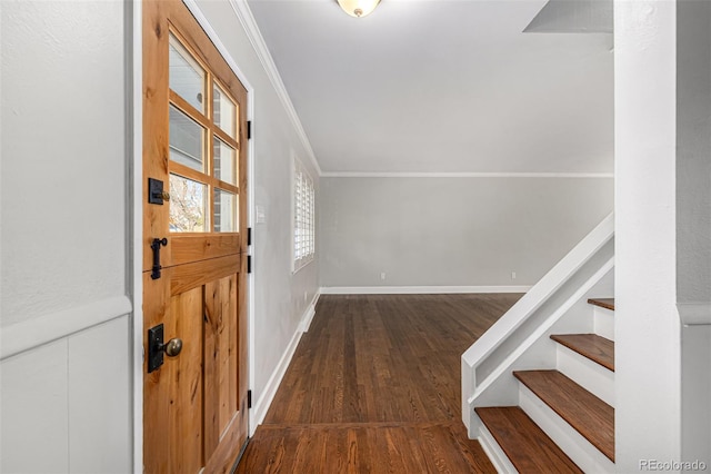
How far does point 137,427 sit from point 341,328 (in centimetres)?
330

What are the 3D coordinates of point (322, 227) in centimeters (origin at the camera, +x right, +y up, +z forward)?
(-67, 19, 648)

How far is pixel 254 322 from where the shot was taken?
6.31 feet

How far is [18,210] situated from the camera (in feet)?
1.85

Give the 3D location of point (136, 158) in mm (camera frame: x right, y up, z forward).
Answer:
(-599, 214, 870)

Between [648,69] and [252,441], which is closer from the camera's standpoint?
[648,69]

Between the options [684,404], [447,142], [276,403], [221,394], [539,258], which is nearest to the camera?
[684,404]

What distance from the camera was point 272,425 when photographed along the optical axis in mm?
1964

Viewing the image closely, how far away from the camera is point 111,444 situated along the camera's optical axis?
80 cm

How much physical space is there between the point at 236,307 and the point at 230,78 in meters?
1.16

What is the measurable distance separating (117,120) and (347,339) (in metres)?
3.22

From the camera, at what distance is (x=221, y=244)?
148 cm

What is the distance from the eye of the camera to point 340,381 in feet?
8.40

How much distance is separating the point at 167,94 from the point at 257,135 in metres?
0.98

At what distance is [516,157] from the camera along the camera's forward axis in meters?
5.48

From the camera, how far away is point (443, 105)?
10.9 feet

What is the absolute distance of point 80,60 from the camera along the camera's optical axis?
2.29 ft

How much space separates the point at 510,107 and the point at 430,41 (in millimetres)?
1719

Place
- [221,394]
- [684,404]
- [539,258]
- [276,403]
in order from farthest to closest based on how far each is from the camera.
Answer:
[539,258]
[276,403]
[221,394]
[684,404]

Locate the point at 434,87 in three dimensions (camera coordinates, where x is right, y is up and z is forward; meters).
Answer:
(0.72, 1.36, 2.89)

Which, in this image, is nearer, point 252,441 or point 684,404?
point 684,404

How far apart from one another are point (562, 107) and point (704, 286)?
135 inches

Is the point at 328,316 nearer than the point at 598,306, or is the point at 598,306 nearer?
the point at 598,306
